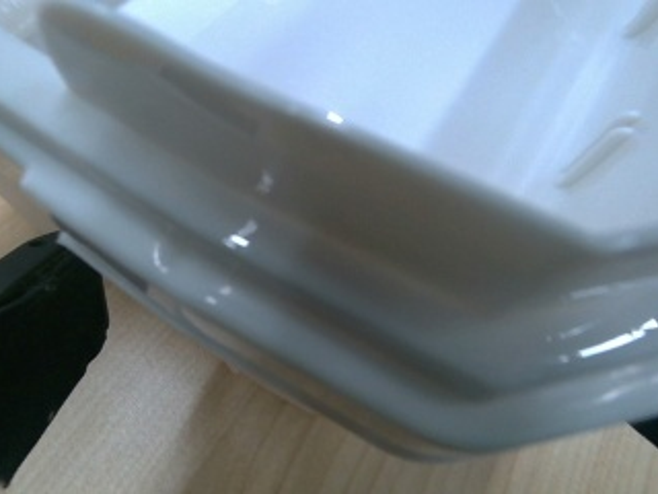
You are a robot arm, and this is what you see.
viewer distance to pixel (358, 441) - 6 in.
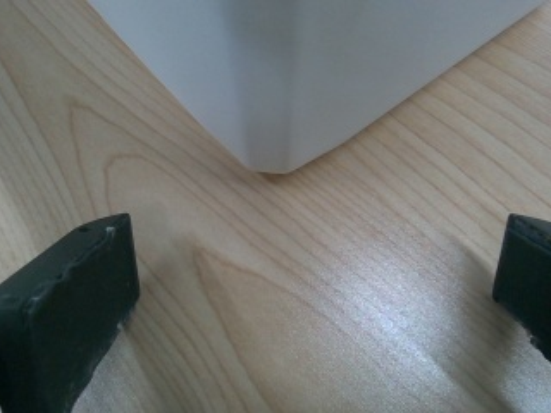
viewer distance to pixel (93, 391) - 3 in.
